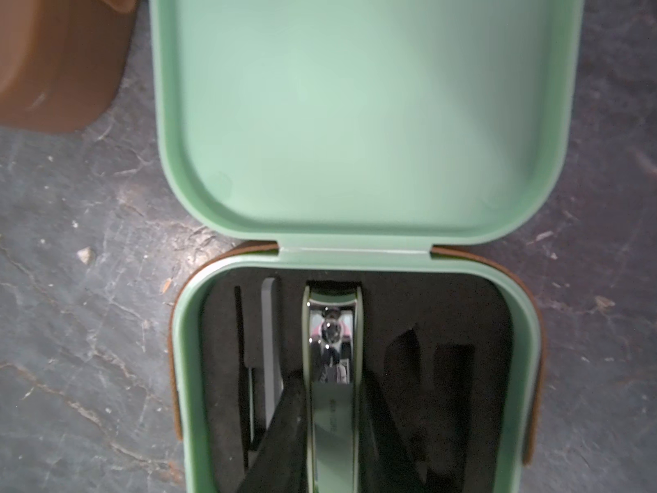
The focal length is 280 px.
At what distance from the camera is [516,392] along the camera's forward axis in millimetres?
96

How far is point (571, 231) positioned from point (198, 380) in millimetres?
133

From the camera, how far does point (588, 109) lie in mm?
80

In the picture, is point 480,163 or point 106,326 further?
point 106,326

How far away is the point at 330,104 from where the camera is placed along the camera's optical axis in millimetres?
81

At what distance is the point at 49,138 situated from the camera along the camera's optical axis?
0.092 m

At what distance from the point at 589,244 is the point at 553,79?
0.163ft

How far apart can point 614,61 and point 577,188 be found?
3.4 centimetres

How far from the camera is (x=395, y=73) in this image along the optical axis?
0.258 ft

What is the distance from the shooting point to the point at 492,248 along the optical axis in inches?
3.51

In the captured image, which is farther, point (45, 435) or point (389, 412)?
point (45, 435)

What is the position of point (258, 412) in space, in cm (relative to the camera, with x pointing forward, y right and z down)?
(10.1, -2.5, 5.5)

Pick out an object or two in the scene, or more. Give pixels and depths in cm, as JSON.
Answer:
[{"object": "clipper", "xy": [331, 337], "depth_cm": 8.3}, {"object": "open mint case", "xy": [364, 120], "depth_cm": 8.1}]

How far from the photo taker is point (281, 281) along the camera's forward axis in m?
0.089

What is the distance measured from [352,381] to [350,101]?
7.8 cm

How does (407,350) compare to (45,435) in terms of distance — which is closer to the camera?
(407,350)

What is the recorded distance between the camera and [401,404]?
0.098 m

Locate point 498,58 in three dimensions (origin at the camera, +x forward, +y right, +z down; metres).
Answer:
(0.078, 0.049, -0.051)
